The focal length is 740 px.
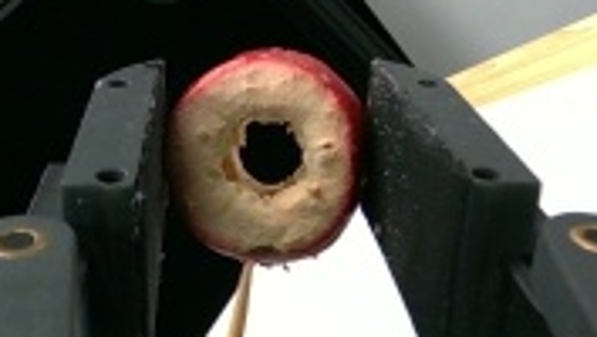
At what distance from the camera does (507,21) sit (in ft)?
5.754

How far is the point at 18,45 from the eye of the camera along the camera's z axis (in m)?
1.334

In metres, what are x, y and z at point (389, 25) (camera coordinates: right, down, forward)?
(0.234, -0.378, 1.935)

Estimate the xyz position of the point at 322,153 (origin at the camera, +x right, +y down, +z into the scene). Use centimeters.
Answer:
(0.3, -0.2, 10.5)

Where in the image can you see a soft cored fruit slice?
(268, 156)

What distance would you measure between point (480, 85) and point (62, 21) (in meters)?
1.062

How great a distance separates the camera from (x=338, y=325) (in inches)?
16.55

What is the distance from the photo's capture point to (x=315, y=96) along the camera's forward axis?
104 millimetres

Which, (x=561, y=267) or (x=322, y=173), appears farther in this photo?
(x=322, y=173)

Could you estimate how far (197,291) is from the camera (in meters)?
1.468

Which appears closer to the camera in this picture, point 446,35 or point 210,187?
point 210,187

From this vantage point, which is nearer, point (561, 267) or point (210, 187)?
point (561, 267)

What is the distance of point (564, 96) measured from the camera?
41.9cm

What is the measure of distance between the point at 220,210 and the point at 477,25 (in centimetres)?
178.5

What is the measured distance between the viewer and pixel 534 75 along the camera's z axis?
1.614ft

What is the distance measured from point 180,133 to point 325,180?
0.072 ft

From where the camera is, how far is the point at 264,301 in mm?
523
